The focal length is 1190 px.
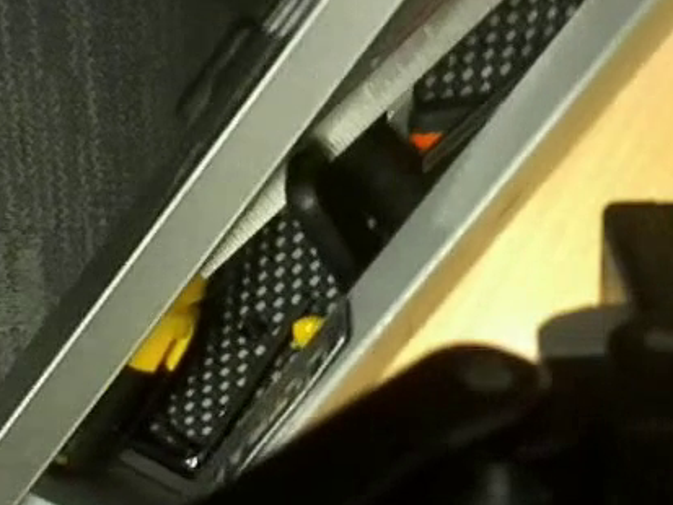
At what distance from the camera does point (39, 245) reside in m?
1.244

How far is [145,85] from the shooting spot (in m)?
1.183

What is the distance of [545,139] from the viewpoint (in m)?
0.276

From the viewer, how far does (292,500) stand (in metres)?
0.106

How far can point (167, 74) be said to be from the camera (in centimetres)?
117.9

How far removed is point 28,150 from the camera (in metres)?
1.207
